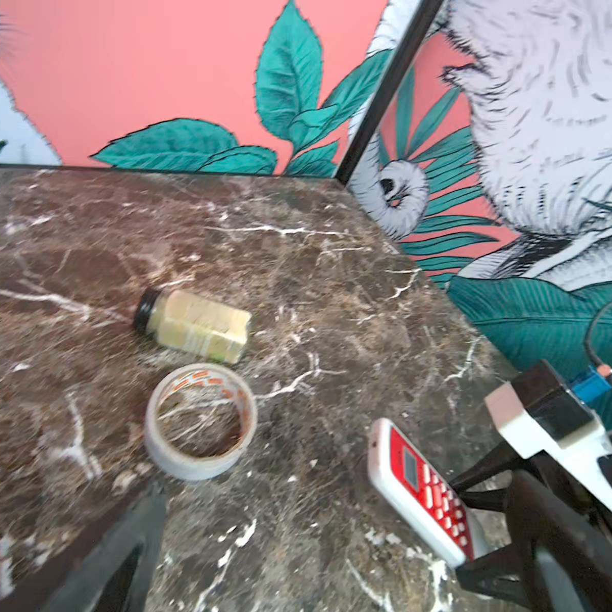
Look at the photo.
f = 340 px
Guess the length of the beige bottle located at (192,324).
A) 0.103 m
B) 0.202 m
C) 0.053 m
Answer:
A
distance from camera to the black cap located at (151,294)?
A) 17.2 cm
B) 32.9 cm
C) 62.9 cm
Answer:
B
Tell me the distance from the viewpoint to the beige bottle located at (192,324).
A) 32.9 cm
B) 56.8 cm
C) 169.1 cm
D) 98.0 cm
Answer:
A
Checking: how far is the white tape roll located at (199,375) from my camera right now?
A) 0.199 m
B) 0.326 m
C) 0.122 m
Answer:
B
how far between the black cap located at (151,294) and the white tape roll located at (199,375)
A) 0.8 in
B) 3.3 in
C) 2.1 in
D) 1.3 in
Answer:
B
